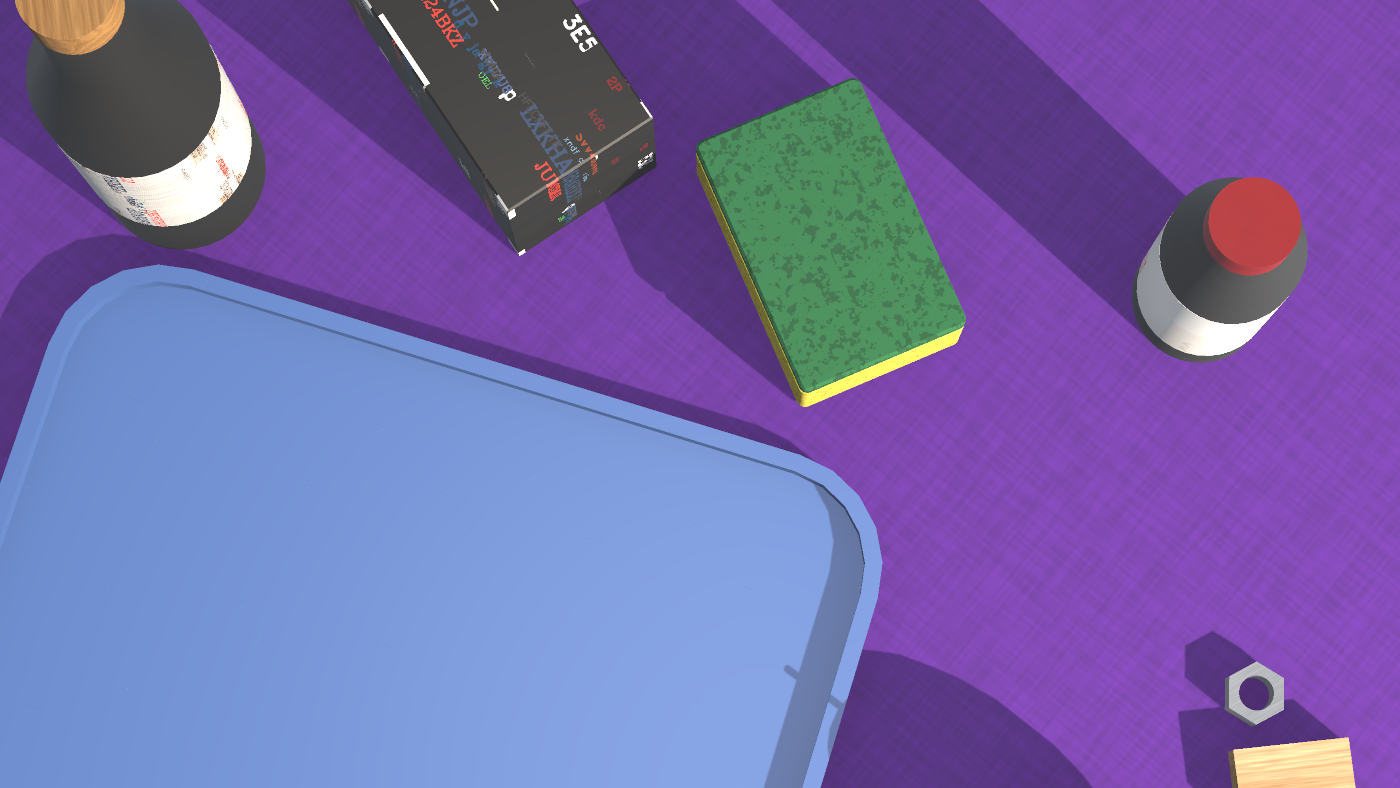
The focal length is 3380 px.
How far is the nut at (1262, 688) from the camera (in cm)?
117.8
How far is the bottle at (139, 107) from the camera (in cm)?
108.9
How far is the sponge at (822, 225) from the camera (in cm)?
119.8
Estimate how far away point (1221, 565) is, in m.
1.204
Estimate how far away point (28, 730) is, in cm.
119.2
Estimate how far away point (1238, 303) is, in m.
1.122
